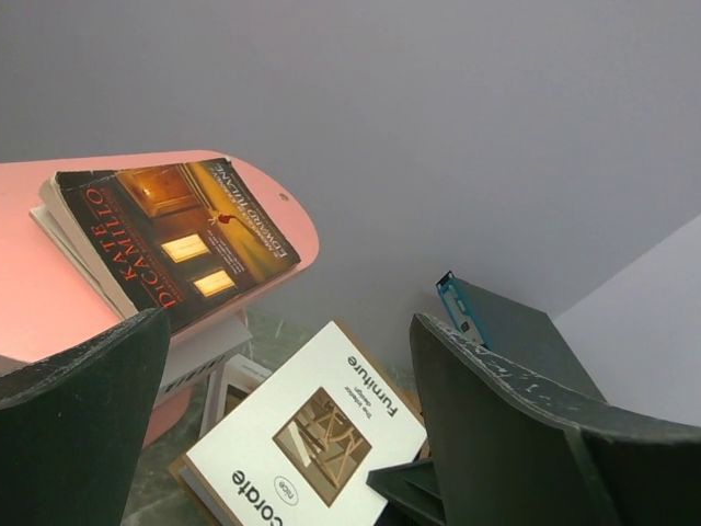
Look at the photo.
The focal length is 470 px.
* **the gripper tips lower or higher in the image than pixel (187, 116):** lower
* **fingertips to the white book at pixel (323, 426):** 0.312 m
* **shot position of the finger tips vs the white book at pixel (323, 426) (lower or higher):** higher
